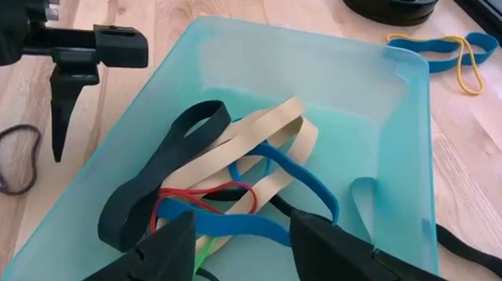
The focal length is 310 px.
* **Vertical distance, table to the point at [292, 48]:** 5.0cm
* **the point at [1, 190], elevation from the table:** 0.0cm
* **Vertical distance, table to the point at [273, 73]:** 2.2cm
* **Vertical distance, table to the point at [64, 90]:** 6.9cm
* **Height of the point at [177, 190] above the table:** 3.3cm
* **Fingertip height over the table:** 11.0cm
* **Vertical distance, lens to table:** 21.0cm
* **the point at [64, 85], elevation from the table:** 7.3cm
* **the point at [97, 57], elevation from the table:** 8.9cm
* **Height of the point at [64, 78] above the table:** 7.7cm
